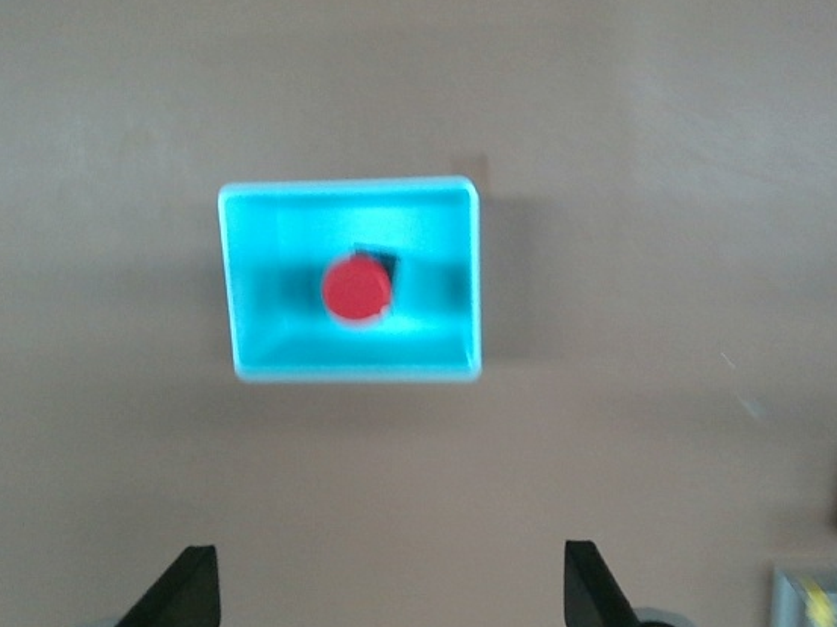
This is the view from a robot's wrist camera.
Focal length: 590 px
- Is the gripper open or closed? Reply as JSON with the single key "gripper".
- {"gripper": "open"}
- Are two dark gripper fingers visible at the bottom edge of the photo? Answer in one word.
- Yes
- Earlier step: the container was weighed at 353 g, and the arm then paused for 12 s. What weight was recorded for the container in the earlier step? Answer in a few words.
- 353 g
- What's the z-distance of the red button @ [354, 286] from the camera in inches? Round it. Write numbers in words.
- Thirteen inches
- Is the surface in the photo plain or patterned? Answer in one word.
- Plain
